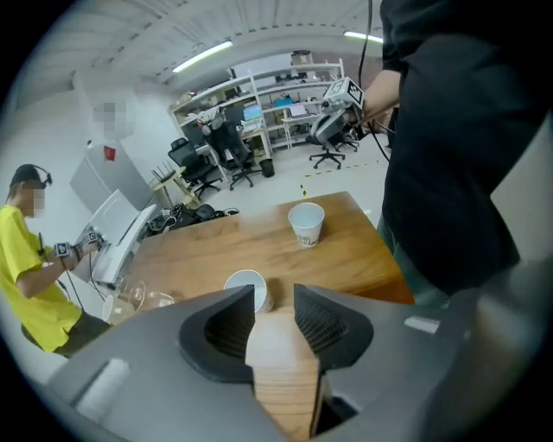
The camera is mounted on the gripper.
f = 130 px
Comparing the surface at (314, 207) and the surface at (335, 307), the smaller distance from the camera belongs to the surface at (335, 307).
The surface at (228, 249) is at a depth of 35.8 cm.
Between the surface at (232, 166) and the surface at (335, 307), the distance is 210.0 cm.
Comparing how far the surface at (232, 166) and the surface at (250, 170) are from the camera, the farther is the surface at (250, 170).
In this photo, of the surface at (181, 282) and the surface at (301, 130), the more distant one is the surface at (301, 130).
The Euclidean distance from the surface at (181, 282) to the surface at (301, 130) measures 396.9 cm.
